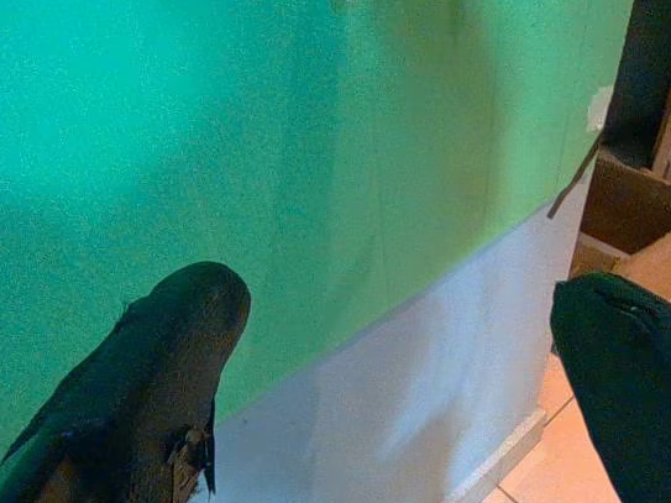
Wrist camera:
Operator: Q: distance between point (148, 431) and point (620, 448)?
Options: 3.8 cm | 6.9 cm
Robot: 6.9 cm
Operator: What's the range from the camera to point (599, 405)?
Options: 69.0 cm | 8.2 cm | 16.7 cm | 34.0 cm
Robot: 8.2 cm
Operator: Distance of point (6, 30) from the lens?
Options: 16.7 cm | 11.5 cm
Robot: 16.7 cm
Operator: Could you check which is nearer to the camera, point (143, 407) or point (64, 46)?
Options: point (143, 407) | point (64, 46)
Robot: point (143, 407)
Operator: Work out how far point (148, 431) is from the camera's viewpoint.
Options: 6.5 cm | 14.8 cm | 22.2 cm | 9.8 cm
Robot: 6.5 cm
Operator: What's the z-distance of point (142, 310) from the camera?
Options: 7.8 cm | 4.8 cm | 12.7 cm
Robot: 7.8 cm
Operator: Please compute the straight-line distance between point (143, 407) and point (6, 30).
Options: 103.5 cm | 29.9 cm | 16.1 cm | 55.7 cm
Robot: 16.1 cm
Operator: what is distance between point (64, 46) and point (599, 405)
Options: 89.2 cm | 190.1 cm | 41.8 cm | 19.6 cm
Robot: 19.6 cm
